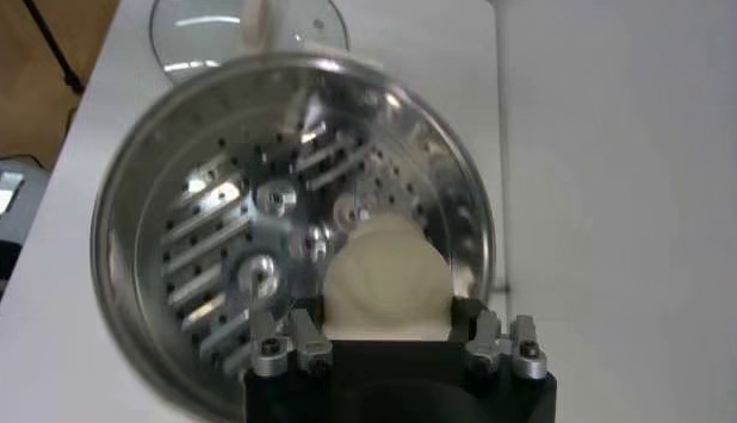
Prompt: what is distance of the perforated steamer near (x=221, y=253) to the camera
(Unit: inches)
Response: 13.3

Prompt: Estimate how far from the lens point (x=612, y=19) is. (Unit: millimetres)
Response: 457

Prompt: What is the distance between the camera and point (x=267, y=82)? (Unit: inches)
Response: 13.7

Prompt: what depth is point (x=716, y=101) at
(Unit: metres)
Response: 0.325

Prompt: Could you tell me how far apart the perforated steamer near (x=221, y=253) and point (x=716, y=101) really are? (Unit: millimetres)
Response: 438

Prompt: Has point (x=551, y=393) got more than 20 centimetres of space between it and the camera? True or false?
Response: False

